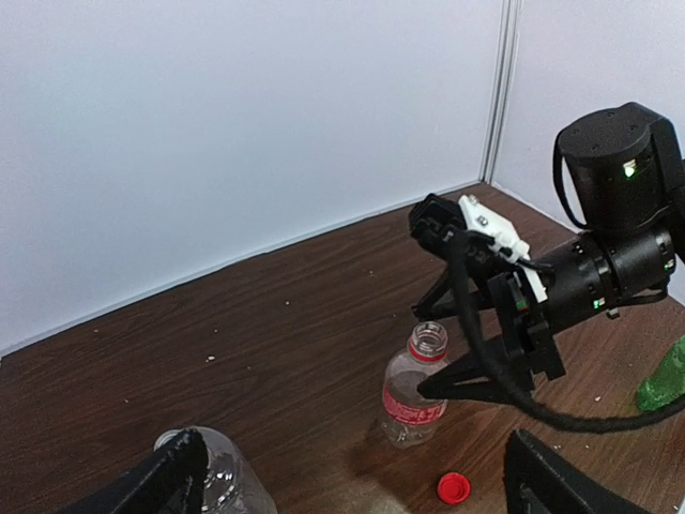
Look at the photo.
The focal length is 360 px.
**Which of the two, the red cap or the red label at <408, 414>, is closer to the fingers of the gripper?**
the red label

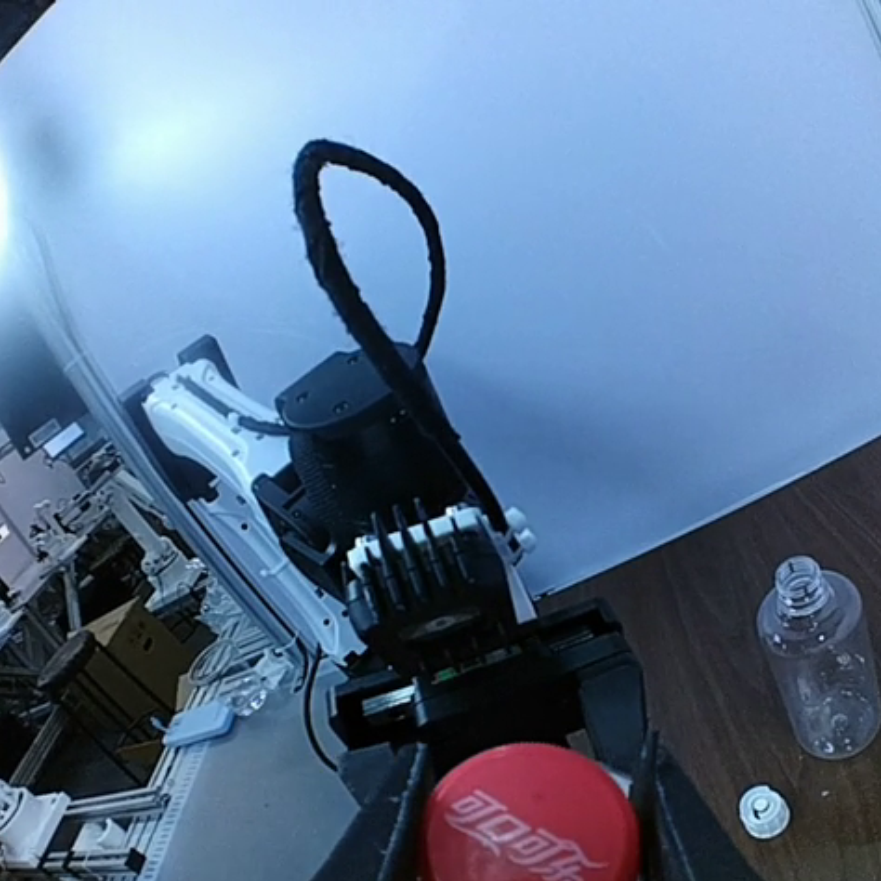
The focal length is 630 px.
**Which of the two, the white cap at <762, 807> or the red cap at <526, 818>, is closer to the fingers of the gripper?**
the red cap

